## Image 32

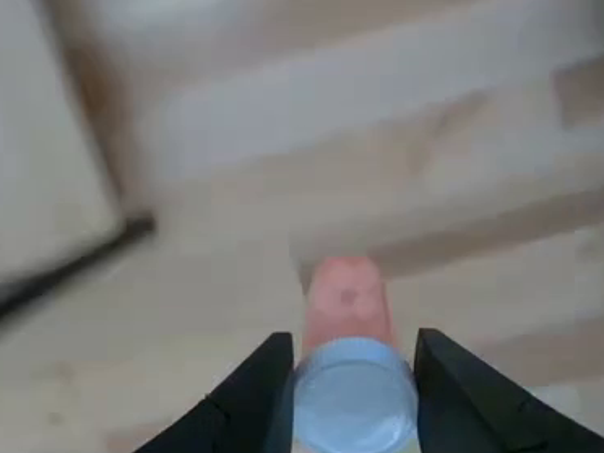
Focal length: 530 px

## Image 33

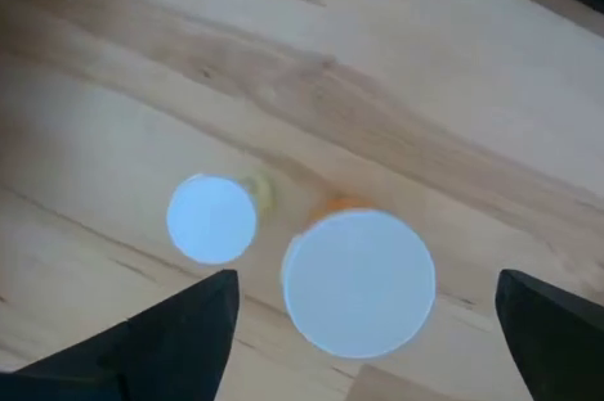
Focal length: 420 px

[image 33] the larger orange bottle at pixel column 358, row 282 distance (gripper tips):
0.9 cm.
